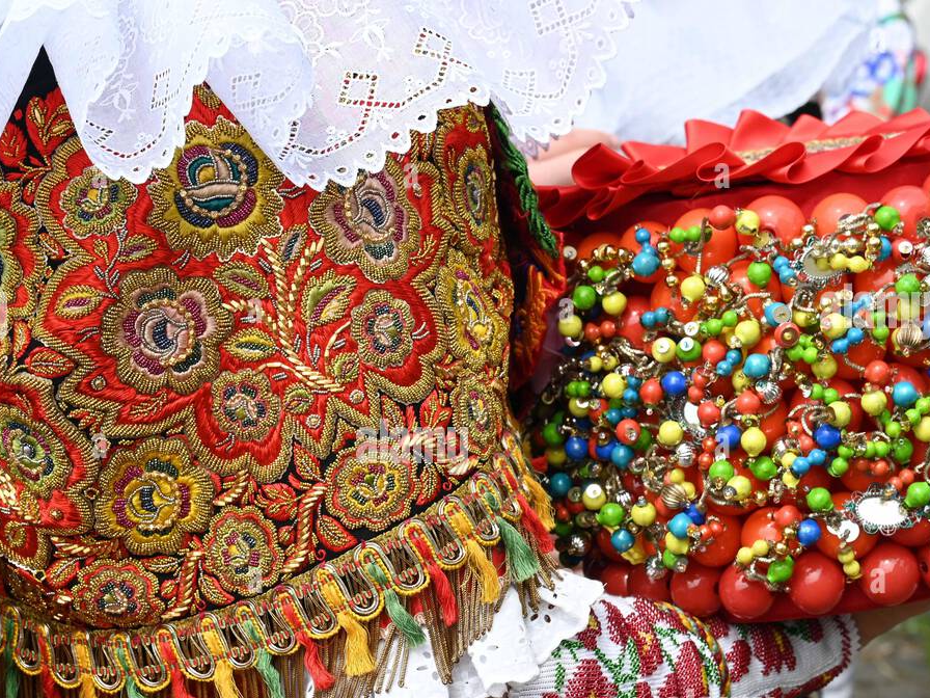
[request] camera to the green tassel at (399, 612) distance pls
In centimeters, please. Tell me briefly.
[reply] Roughly 105.8 centimetres from the viewpoint.
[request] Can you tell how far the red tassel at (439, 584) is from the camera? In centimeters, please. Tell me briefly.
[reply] 106.1 centimetres, roughly.
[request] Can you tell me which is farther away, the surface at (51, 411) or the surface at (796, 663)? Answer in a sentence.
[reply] I think the surface at (796, 663).
